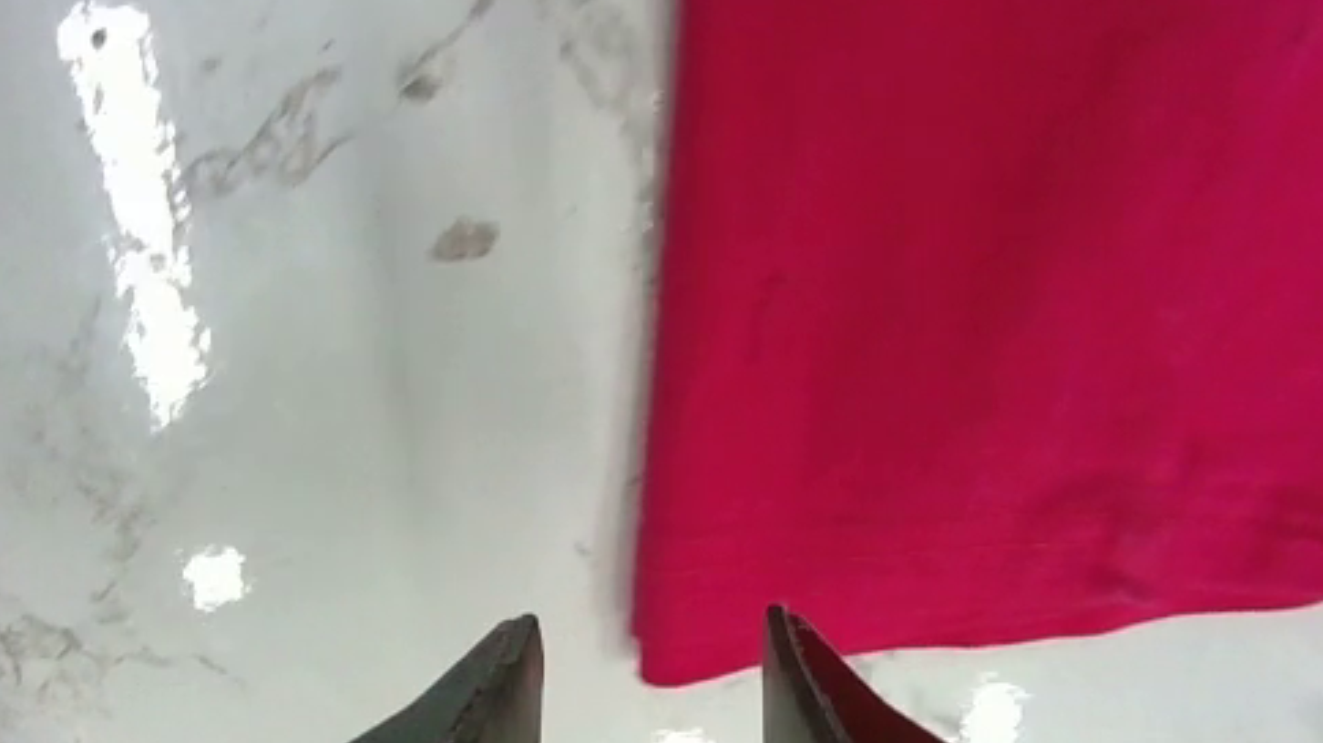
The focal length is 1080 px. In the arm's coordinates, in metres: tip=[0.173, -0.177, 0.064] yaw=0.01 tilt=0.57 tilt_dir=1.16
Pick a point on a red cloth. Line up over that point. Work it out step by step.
Red cloth: at (1089, 269)
Spot straight below the gripper: (572, 508)
Error right in the image ≈ 0.097 m
Error up in the image ≈ 0.041 m
Image right, in the arm's axes = (cos(yaw), sin(yaw)) = (cos(0.01), sin(0.01)) = (1.000, 0.010)
Image up, in the arm's axes = (-sin(yaw), cos(yaw)) = (-0.010, 1.000)
Move = error right · image right + error up · image up = 0.097 · (1.000, 0.010) + 0.041 · (-0.010, 1.000) = (0.097, 0.042) m
New position = tip + move = (0.173, -0.177) + (0.097, 0.042) = (0.270, -0.135) m
Distance to move = √(0.097² + 0.042²) = 0.106 m
Lined up to begin with (within 0.02 m)? 0.106 ≥ 0.02, so no
